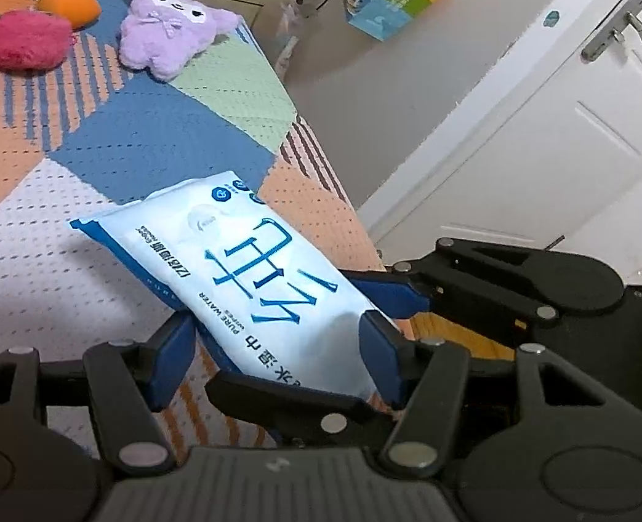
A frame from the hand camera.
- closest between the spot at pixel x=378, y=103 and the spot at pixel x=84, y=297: The spot at pixel x=84, y=297.
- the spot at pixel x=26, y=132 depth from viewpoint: 23 centimeters.
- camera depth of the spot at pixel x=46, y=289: 20 centimeters.
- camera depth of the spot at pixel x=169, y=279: 16 centimeters.
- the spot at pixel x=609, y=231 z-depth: 143 centimeters.
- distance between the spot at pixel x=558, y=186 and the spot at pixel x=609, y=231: 47 centimeters.
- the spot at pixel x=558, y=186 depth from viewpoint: 116 centimeters.
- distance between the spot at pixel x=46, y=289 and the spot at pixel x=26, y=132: 11 centimeters.
